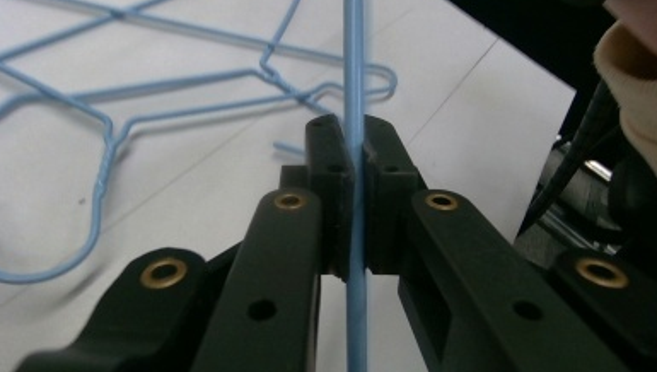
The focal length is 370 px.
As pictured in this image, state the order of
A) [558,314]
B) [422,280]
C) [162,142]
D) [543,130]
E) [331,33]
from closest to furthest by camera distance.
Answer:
[558,314] → [422,280] → [162,142] → [331,33] → [543,130]

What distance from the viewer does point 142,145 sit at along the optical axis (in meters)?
0.221

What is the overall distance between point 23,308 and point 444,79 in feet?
1.158

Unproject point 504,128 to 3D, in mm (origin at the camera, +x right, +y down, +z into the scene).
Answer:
(165, -54, 349)

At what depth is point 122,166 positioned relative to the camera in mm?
211

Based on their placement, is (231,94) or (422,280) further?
(231,94)

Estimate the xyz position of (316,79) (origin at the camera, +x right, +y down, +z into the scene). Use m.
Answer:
(-0.010, -0.087, 0.300)

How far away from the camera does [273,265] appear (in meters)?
0.062

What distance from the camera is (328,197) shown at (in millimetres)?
88

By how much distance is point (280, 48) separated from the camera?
0.995 feet

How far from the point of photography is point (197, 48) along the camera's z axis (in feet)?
0.897

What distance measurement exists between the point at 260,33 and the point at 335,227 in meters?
0.261

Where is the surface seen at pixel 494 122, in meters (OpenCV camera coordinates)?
(0.155, -0.060, 0.349)

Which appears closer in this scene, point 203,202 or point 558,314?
point 558,314

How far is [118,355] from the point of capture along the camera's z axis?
4.6 centimetres

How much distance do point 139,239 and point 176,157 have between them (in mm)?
55

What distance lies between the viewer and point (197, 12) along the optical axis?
0.292 metres

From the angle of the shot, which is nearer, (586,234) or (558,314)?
(558,314)

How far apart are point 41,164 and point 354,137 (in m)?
0.187

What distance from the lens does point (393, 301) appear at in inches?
8.94

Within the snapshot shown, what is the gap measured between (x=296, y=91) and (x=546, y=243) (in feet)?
3.870

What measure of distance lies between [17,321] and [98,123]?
11.4 centimetres

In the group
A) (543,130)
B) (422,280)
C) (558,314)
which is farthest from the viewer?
(543,130)
